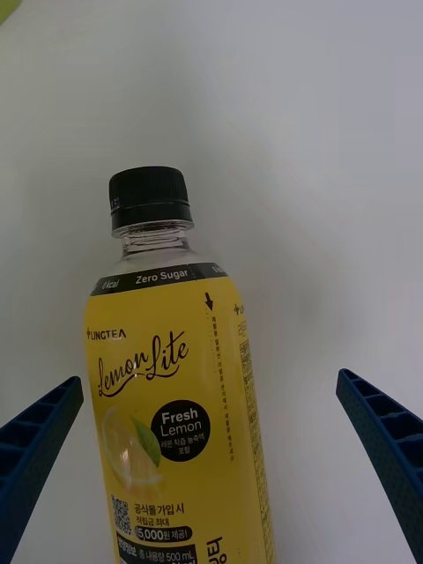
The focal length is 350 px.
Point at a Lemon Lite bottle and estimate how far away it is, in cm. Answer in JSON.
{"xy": [167, 349], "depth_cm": 10.9}
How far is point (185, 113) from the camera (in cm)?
17.1
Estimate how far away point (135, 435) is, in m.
0.111
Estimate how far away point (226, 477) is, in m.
0.114
